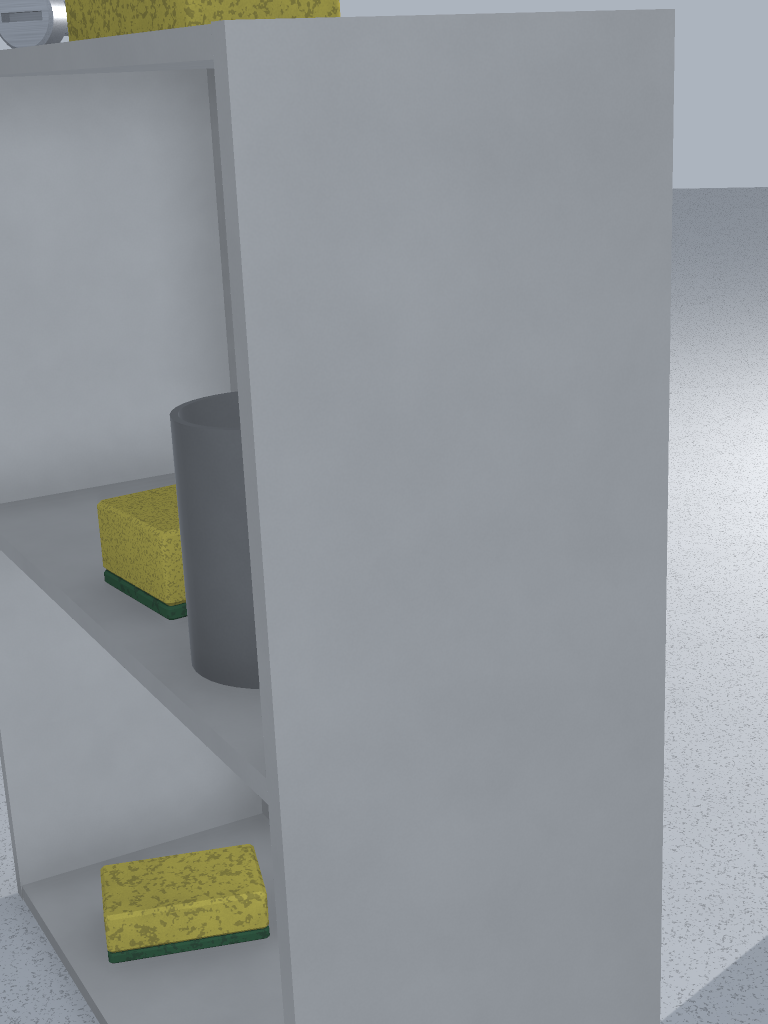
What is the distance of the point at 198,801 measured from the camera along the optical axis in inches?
35.56

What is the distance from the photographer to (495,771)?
50.5 cm

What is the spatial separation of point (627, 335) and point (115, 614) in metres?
0.260

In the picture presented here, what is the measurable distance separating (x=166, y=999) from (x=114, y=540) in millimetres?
259

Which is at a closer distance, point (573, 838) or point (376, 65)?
point (376, 65)

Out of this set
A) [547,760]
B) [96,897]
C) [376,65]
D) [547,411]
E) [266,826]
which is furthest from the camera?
[266,826]

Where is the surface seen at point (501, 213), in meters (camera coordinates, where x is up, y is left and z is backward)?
(0.093, -0.037, -0.453)

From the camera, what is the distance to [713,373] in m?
2.199

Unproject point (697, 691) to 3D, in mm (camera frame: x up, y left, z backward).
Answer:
(-136, -238, -1101)

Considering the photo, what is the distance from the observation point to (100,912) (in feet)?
2.709

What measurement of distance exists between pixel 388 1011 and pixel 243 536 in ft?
0.572

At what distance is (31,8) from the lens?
0.644 metres

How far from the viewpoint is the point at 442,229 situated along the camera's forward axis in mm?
444

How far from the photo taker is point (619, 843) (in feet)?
1.782

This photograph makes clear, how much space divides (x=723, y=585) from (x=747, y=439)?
0.540 metres

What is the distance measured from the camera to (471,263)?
452 mm

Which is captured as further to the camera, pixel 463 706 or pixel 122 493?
pixel 122 493
